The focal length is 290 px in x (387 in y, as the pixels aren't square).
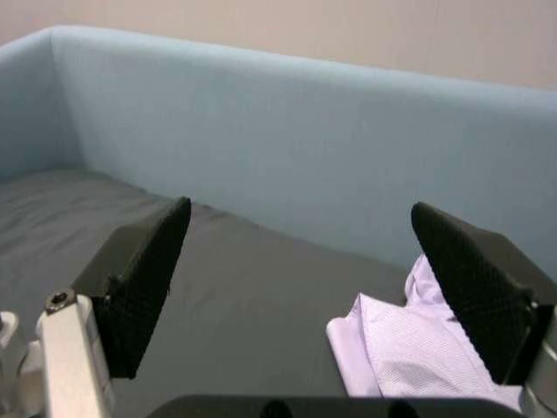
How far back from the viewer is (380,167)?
0.741 m

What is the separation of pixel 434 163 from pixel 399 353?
16.91 inches

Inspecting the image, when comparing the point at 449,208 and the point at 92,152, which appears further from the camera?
the point at 92,152

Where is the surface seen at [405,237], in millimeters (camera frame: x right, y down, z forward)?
(337, 57, 754)

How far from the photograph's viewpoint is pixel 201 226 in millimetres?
756

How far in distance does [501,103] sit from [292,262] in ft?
1.748

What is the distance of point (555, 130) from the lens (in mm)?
604

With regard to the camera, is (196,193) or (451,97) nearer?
(451,97)

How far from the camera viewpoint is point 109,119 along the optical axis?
94.8 centimetres

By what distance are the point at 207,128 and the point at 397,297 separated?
614 mm

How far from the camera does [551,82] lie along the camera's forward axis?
641 millimetres

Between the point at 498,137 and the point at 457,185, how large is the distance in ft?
0.364

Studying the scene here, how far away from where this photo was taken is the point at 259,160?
0.830m

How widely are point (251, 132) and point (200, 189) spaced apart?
0.231 meters

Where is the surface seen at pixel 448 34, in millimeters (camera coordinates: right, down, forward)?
(408, -314, 683)

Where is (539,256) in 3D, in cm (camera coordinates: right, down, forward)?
(61.5, 8.3, 66.7)

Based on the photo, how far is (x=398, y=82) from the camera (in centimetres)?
69.2

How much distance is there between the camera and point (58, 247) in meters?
0.603

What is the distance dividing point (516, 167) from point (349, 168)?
0.370 meters

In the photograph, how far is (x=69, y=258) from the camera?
0.578 meters
